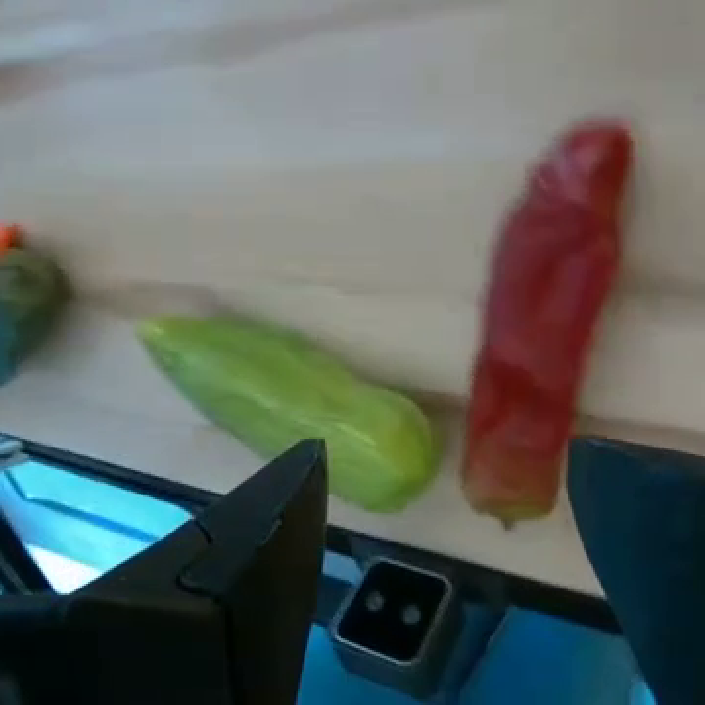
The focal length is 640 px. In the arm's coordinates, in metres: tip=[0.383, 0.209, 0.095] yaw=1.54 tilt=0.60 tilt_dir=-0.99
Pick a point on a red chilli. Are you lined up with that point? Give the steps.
Red chilli: pixel (549, 322)
Spot straight below the gripper: (574, 272)
Gap right in the picture ≈ -0.004 m
Gap up in the picture ≈ -0.014 m
Picture right, in the arm's axes = (cos(yaw), sin(yaw)) = (cos(1.54), sin(1.54)) = (0.031, 1.000)
Picture up, in the arm's axes = (-sin(yaw), cos(yaw)) = (-1.000, 0.031)
Move = gap right * picture right + gap up * picture up = -0.004 * (0.031, 1.000) + (-0.014) * (-1.000, 0.031) = (0.014, -0.004) m
New position = tip + move = (0.383, 0.209) + (0.014, -0.004) = (0.397, 0.205) m
Length of the move = sqrt(0.014^2 + (-0.004)^2) = 0.015 m
Lined up (within 0.02 m)? 0.015 < 0.02, so yes
